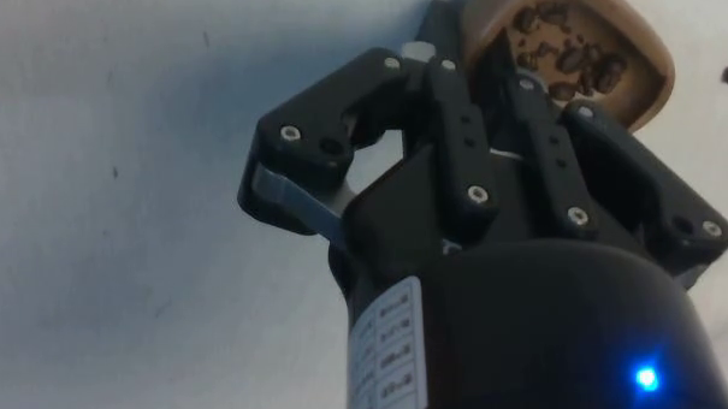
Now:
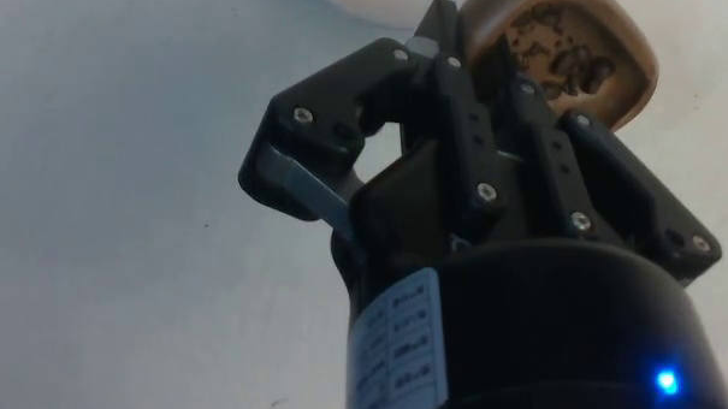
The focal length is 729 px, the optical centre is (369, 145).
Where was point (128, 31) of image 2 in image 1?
out of view
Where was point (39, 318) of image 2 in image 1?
out of view
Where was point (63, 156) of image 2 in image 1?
out of view
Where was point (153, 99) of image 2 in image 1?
out of view
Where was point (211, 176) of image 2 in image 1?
out of view
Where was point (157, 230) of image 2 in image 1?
out of view
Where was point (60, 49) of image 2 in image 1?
out of view
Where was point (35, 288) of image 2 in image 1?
out of view
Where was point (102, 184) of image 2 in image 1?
out of view
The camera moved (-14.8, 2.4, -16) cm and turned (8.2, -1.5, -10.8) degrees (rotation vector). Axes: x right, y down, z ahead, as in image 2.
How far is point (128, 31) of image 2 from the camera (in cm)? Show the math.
In image 1: out of view, so can't triangulate
Depth ≈ 40.3 cm
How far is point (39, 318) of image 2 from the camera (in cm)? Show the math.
In image 1: out of view, so can't triangulate
Depth ≈ 51.0 cm
